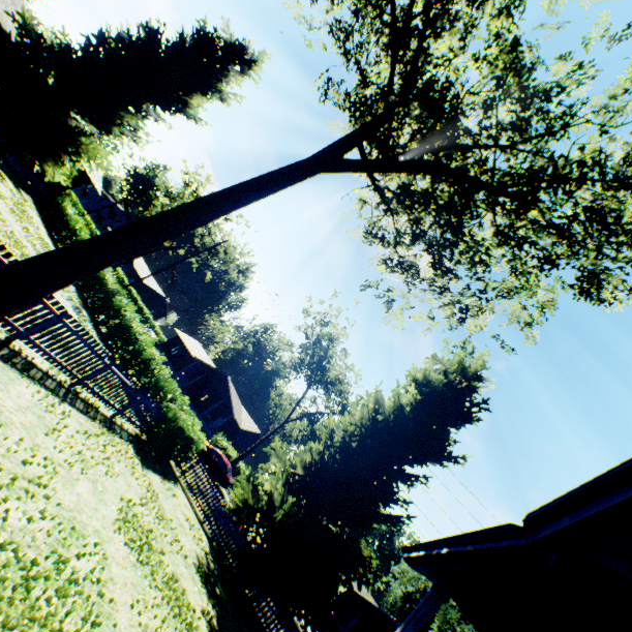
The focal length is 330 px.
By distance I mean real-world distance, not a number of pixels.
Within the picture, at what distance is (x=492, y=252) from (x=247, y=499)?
15.5 metres

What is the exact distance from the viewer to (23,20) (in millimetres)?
19378

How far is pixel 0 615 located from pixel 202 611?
23.1 feet

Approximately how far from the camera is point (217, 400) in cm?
4893

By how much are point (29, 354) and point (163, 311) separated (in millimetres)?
70721

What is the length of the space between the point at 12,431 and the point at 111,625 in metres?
3.70

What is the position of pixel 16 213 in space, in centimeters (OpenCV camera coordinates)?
(-1539, -523, 1733)

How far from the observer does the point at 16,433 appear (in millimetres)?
6081

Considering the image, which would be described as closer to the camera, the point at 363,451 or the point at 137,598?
the point at 137,598

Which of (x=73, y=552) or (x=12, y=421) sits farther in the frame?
(x=12, y=421)

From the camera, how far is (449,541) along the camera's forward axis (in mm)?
3823

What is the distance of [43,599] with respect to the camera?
14.5 feet

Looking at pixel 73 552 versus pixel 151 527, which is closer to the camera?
pixel 73 552

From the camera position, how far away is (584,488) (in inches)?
81.0

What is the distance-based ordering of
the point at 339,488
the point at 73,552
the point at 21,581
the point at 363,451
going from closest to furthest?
1. the point at 21,581
2. the point at 73,552
3. the point at 339,488
4. the point at 363,451

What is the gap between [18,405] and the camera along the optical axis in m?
6.71

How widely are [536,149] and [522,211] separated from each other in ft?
11.4

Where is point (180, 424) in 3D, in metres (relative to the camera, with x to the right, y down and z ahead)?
(-5.77, 4.65, 14.11)

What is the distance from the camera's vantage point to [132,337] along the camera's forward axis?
19892 mm

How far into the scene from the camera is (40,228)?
22.2 m

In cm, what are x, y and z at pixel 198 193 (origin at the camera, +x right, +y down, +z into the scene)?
(-1774, -1832, 5053)

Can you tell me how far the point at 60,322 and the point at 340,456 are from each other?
1120 centimetres

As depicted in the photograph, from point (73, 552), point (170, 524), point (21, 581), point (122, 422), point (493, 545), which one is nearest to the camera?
point (493, 545)
